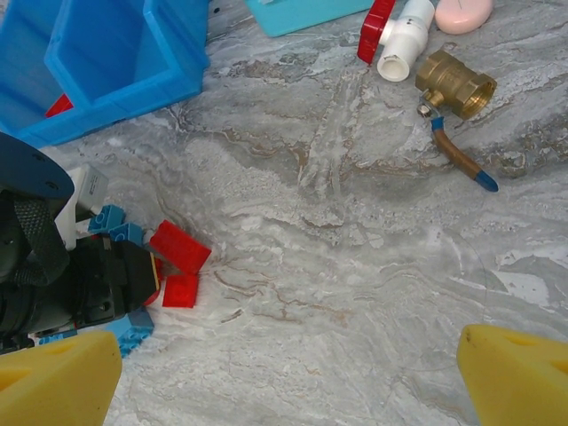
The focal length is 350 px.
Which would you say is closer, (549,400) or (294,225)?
(549,400)

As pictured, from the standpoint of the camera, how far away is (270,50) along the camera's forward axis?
433 mm

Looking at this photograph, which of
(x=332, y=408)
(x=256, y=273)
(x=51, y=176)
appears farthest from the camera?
(x=256, y=273)

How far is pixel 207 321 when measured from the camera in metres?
0.332

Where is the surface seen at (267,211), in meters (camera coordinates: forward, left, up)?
(0.350, 0.018, 0.002)

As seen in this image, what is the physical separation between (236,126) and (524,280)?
31.9 centimetres

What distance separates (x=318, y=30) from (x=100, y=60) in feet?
0.993

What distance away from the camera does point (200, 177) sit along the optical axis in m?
0.402

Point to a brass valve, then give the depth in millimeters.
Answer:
(454, 84), 283 millimeters

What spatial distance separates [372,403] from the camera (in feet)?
0.833

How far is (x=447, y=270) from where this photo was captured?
267 mm

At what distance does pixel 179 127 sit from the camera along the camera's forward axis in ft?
1.465

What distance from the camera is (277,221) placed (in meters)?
0.341

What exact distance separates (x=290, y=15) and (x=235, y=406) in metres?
0.412

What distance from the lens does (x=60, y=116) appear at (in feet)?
1.524

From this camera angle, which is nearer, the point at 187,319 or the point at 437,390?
the point at 437,390

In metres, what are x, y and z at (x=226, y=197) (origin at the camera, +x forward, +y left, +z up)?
(0.376, 0.063, 0.017)

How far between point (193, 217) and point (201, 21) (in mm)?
296
